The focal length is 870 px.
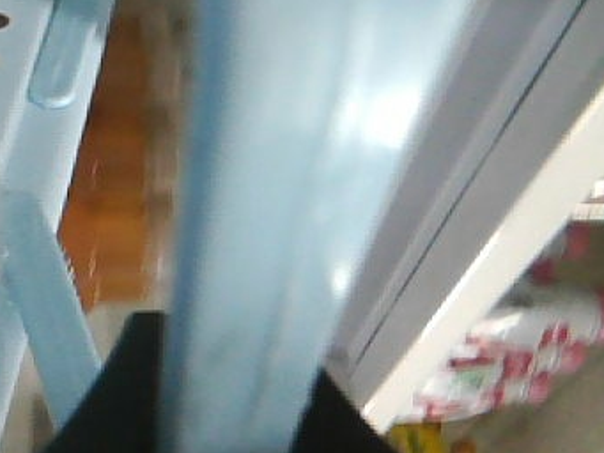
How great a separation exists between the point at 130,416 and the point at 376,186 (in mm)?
44

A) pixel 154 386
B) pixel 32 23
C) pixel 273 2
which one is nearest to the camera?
pixel 273 2

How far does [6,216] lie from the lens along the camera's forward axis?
18.6 centimetres

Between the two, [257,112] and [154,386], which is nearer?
[257,112]

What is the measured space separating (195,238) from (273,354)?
0.051 meters

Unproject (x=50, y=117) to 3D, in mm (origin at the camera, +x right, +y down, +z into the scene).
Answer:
(-66, -28, 224)

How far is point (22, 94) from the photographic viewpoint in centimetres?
22.7

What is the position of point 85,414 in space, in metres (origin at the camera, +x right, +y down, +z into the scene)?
(-0.022, 0.019, 0.088)

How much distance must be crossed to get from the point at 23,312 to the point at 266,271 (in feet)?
0.380

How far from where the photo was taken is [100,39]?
25.7cm

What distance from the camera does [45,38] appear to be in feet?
0.810

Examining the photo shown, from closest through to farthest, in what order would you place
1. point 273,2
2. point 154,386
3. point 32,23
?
point 273,2 < point 154,386 < point 32,23

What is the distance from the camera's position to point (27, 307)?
165 mm

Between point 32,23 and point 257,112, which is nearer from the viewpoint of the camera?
point 257,112

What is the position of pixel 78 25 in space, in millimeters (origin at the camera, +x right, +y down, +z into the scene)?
(-67, -61, 256)

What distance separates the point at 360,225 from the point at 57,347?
10.4 centimetres

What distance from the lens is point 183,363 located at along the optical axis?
10.4 centimetres

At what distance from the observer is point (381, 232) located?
361 mm

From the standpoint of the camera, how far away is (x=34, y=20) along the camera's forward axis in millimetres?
251

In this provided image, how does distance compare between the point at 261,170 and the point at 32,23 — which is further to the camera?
the point at 32,23

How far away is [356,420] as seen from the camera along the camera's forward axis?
91mm
